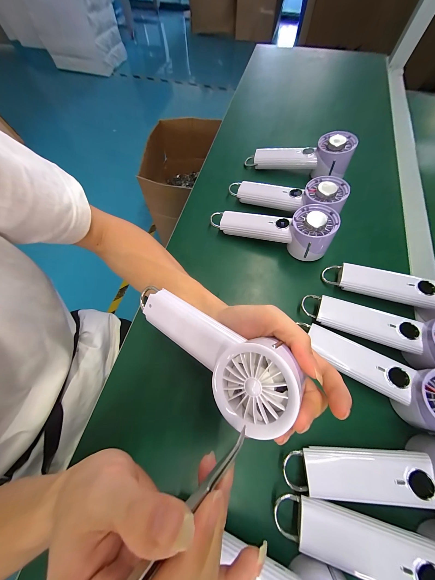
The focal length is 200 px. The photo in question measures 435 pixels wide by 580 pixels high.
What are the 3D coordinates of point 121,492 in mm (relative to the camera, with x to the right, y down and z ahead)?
(-51, 109, 107)

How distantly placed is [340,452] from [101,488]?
0.23 m

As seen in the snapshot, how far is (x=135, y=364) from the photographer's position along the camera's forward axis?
11.35 inches

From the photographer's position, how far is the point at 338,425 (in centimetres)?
23.9

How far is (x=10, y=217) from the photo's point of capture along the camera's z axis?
19.4 cm

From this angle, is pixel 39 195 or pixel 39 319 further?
pixel 39 319

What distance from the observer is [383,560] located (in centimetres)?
16.9

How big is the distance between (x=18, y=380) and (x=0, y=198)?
22.2cm

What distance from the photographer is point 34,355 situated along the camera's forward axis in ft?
0.84

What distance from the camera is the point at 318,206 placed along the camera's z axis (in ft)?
0.98

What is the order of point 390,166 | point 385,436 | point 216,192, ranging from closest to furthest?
point 385,436
point 216,192
point 390,166

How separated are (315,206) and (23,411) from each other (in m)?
0.50

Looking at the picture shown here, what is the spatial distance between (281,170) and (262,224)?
0.18m

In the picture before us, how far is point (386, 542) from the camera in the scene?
0.572ft

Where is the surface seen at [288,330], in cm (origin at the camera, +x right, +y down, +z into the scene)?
(5.9, 3.4, 16.5)

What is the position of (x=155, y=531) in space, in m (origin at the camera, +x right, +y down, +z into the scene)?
(-0.027, 0.106, 0.088)

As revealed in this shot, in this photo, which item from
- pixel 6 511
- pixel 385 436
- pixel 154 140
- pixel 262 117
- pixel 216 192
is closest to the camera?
pixel 6 511

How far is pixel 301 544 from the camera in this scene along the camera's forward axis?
183 mm

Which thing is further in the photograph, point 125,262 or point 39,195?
point 125,262

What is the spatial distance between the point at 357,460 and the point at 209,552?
188 mm

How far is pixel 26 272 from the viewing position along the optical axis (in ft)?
0.78

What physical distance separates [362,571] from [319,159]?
1.731 feet

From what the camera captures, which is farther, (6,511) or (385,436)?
(385,436)
